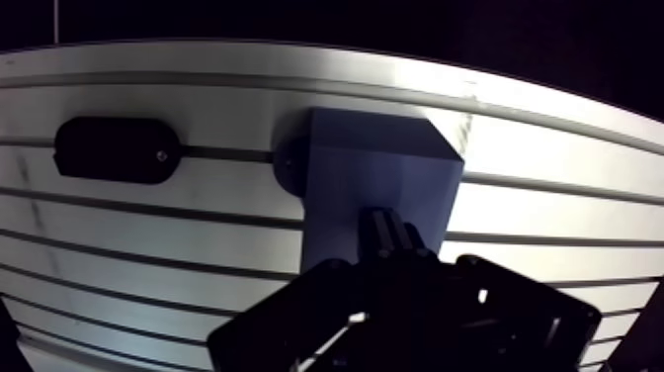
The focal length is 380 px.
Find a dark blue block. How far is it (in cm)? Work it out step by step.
Pixel: (385, 164)
Endpoints: (306, 188), (453, 201)
Apparent span = √((453 - 306)² + (201 - 188)²) = 148 px
Physical span ≈ 7.2 cm
Distance = focal length · physical span / apparent span = 380 · 7.2 / 148 = 18.5 cm
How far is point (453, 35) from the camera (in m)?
0.211
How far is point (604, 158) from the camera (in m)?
0.241
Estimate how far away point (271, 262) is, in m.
0.287
